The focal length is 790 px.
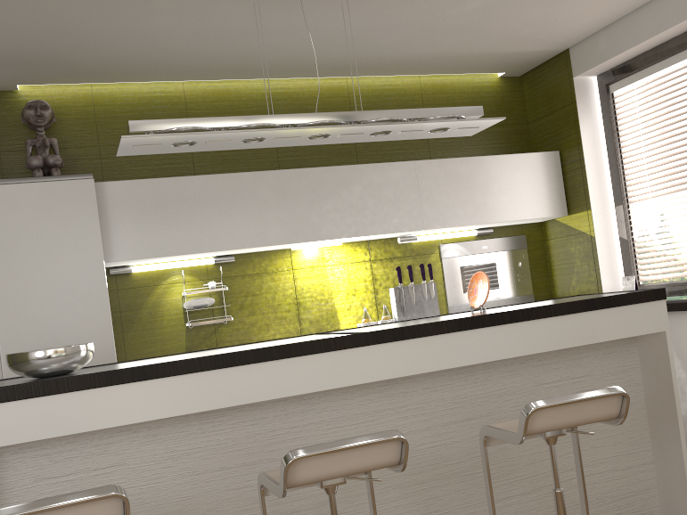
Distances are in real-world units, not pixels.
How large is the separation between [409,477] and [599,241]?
2.39 meters

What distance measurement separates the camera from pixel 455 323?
126 inches

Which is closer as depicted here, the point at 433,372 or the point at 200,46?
the point at 433,372

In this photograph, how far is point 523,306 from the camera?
3.63 metres

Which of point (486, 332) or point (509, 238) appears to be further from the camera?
point (509, 238)

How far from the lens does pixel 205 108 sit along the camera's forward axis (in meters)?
4.80

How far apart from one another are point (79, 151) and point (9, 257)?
870 mm

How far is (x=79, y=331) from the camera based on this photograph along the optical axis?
13.1 ft

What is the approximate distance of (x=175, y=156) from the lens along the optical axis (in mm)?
4719

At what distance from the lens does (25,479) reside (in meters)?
2.82

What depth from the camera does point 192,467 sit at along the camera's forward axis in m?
3.01

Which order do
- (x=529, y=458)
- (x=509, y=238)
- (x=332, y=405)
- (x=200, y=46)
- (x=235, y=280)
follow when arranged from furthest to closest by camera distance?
(x=509, y=238)
(x=235, y=280)
(x=200, y=46)
(x=529, y=458)
(x=332, y=405)

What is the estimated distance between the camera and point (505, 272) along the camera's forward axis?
17.6ft

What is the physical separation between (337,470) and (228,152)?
284 centimetres

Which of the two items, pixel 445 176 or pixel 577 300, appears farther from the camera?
pixel 445 176

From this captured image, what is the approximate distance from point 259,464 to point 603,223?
9.66 ft

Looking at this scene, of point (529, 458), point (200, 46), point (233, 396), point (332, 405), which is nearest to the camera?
point (233, 396)

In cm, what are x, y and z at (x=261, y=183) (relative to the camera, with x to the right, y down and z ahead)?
(-47, -42, 453)

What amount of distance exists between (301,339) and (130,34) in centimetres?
172

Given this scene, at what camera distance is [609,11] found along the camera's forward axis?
4395mm

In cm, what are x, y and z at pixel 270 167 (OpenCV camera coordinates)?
(-45, -56, 490)

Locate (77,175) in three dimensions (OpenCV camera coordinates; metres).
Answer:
(-1.35, -0.41, 4.07)

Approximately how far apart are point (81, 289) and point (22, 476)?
1.38 meters
